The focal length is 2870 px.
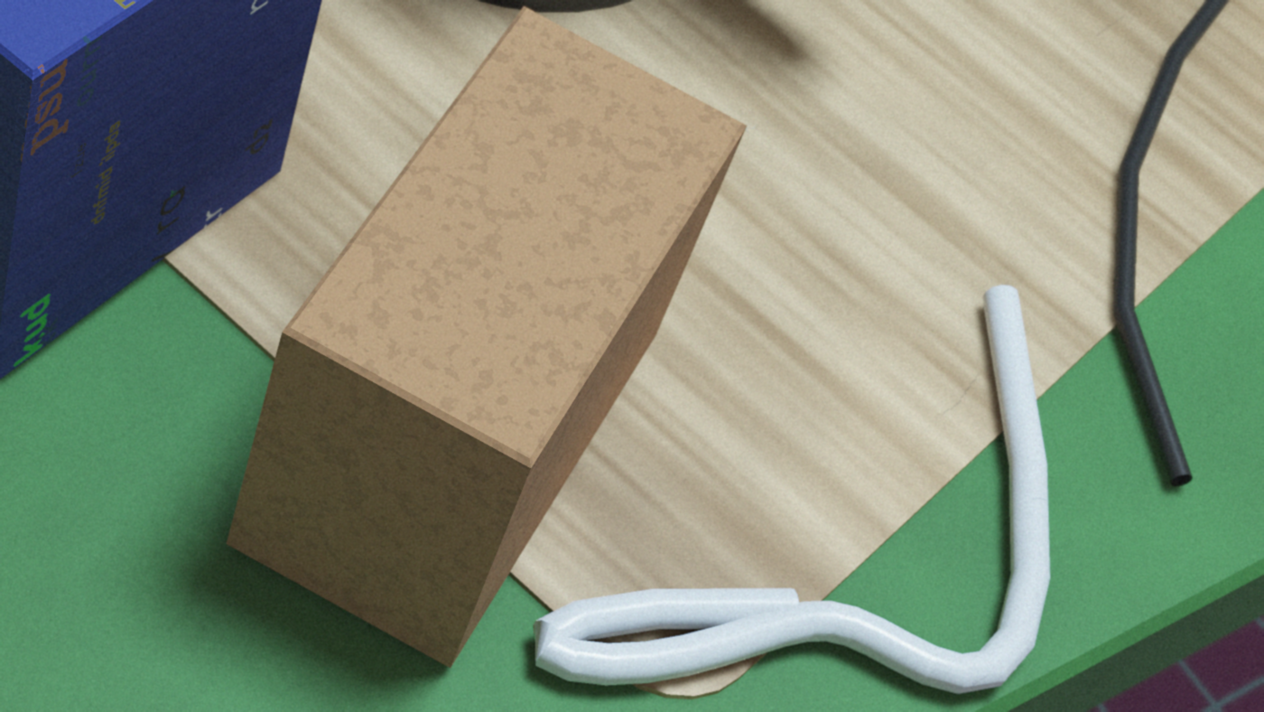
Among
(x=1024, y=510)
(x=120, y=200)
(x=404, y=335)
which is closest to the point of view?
(x=404, y=335)

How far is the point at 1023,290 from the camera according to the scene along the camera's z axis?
511 mm

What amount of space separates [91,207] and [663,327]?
104 mm

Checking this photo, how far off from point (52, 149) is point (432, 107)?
10.7cm

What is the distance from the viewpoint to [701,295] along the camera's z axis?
1.614 ft

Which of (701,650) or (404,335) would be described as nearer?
(404,335)

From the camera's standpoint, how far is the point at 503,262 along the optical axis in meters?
0.411

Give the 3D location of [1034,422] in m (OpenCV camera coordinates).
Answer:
(0.068, 0.011, 0.486)

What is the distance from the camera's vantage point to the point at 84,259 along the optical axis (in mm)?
441

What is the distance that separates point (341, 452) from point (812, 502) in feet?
0.314

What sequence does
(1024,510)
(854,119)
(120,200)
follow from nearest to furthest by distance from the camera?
(120,200), (1024,510), (854,119)

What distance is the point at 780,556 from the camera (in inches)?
18.26

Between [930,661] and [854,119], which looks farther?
[854,119]

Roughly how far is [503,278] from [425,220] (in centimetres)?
1.4

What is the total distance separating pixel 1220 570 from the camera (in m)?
0.487

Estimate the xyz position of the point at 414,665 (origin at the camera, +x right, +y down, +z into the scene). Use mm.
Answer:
(-33, 47, 436)

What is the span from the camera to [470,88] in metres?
0.429

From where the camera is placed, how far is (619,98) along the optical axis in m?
0.436

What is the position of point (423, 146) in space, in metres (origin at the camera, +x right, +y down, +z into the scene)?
(-0.031, -0.031, 0.420)

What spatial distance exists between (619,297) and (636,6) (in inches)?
5.07

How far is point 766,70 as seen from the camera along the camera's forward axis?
0.527 m

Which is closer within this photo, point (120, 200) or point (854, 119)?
point (120, 200)

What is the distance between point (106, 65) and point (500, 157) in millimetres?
59
